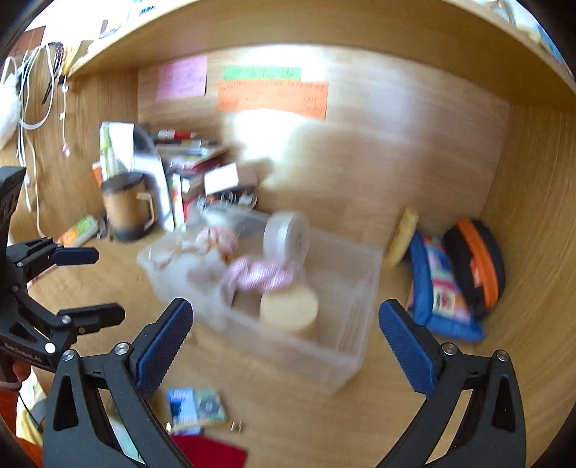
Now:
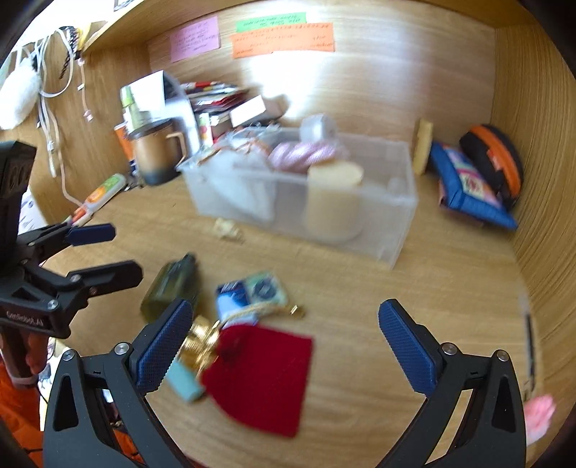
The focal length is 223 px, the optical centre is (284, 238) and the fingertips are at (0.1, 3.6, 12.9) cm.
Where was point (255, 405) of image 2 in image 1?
out of view
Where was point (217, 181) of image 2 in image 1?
[173, 284]
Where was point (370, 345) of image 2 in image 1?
[297, 460]
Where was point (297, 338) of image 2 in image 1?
[234, 449]
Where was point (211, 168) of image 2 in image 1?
[167, 273]
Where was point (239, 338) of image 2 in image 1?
[185, 445]
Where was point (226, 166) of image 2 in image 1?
[181, 275]
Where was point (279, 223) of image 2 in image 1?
[231, 333]
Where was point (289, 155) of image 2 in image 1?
[244, 279]
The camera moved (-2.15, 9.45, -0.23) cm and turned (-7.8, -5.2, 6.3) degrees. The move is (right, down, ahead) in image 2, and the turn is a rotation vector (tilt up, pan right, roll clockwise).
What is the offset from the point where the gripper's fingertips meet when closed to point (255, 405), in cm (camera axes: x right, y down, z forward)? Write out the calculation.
Match in image 1: out of view, so can't triangulate
Depth by eye ≈ 11.7 cm
Right of the camera ≈ -1.9 cm
Down from the camera ≈ 11.1 cm
Offset = (right, down, depth) - fingertips = (-1.9, 11.1, 11.7) - (0.1, 3.6, 12.9) = (-2.0, 7.5, -1.2) cm
Is that point where the fingertips would close? no
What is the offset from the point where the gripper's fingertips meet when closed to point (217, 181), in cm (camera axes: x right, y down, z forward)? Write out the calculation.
Match in image 1: (173, 284)
Lens distortion: too large to triangulate
Depth by eye ≈ 23.0 cm
Right of the camera ≈ -7.3 cm
Down from the camera ≈ -6.3 cm
Offset = (right, down, depth) - fingertips = (-7.3, -6.3, 23.0) - (0.1, 3.6, 12.9) = (-7.4, -9.9, 10.1) cm
Is that point where the fingertips would close? no
